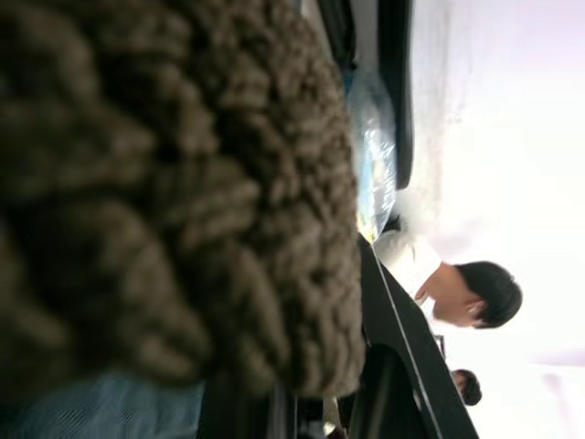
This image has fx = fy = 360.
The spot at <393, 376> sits 62 mm from the camera.
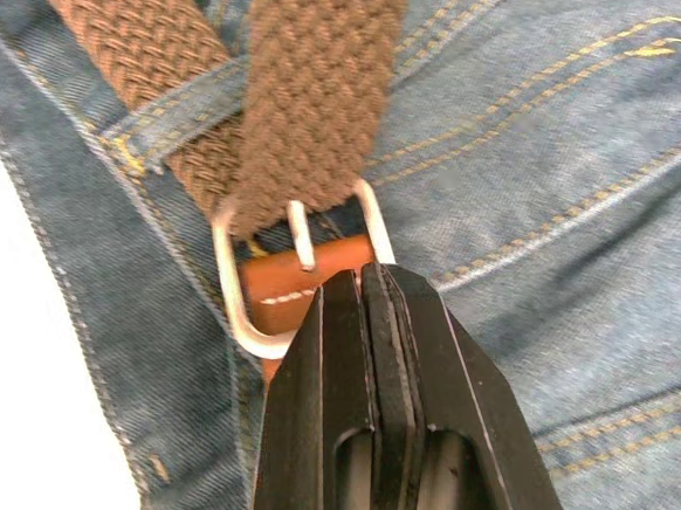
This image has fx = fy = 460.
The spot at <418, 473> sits 61 mm from the camera.
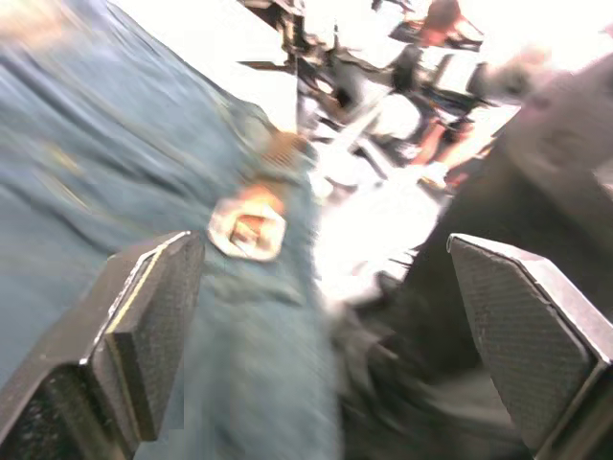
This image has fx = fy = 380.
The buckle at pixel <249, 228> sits 333 mm from the camera.
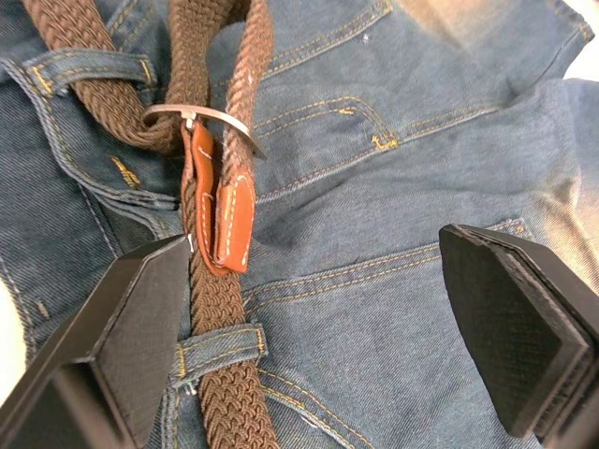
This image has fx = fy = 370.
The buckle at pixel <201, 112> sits 129 mm from the camera.
